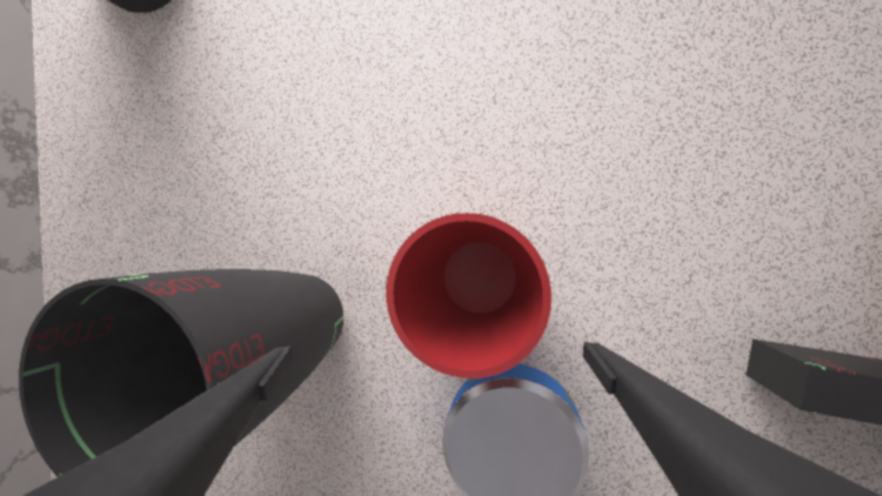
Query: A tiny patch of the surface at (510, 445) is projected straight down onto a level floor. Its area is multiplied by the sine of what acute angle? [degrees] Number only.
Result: 90
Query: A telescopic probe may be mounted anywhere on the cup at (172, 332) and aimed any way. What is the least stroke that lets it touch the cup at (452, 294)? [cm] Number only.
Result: 4.9
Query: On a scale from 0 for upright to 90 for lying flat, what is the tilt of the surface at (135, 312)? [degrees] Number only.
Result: 4
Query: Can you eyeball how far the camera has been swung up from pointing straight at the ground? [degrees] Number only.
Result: 11
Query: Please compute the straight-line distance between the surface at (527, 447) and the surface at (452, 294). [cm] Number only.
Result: 9.9
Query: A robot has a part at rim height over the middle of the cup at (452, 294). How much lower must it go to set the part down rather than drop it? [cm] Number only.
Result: 7.1
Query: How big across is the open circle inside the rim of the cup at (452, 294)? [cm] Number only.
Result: 7.1
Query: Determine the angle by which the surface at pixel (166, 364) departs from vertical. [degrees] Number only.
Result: 5
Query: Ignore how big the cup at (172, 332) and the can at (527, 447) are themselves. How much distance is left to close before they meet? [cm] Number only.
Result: 8.4
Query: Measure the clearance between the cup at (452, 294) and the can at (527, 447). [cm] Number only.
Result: 2.4
